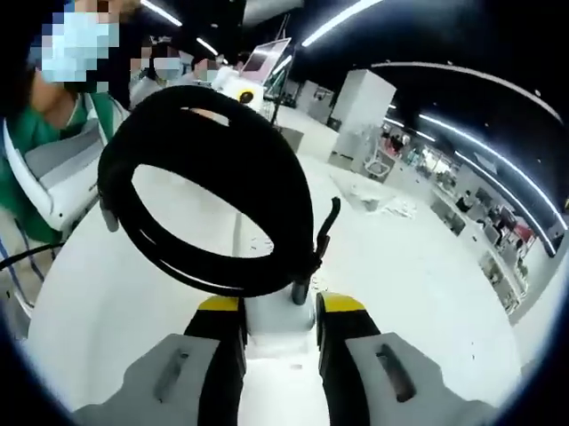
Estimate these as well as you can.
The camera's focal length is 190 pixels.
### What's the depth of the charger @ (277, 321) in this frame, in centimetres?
8.1 cm.

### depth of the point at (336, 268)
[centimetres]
24.1 cm.

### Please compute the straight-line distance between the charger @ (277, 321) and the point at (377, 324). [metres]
0.175 m.

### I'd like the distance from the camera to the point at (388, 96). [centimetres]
343.1 cm.

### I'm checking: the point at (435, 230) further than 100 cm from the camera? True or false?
False.

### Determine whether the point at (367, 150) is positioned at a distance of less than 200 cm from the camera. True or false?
False.

